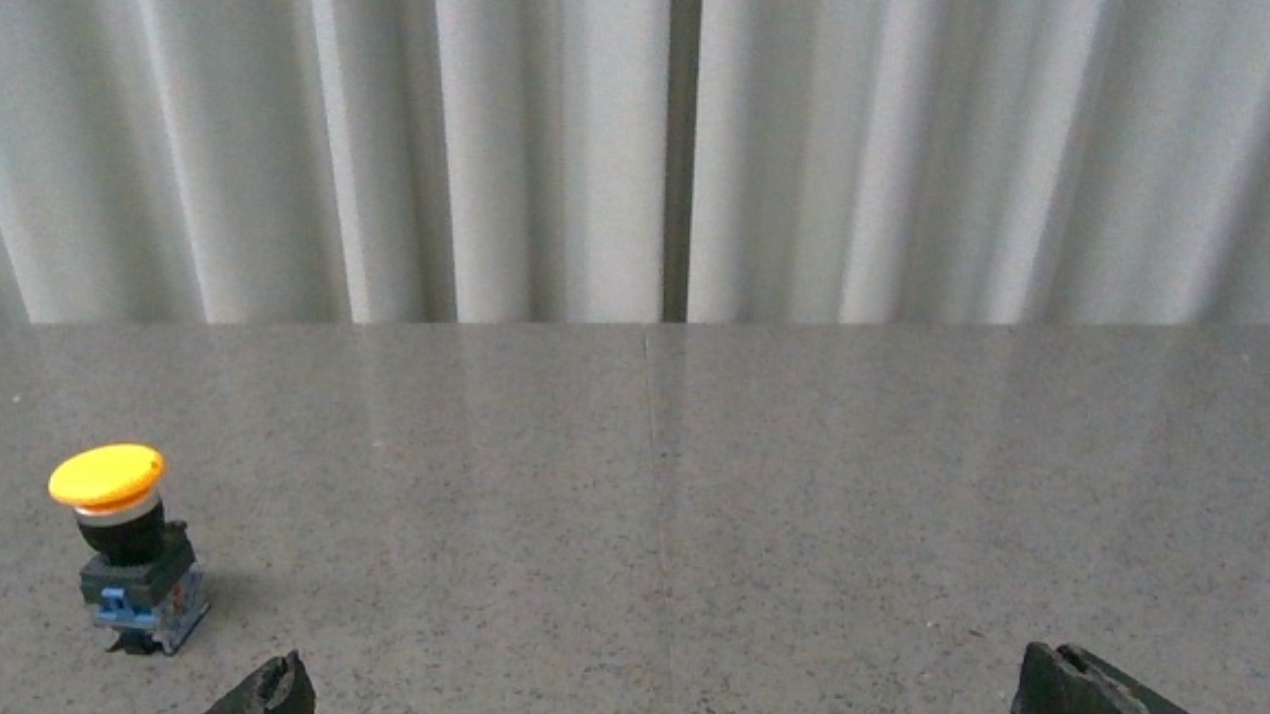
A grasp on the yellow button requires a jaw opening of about 3.9 centimetres.
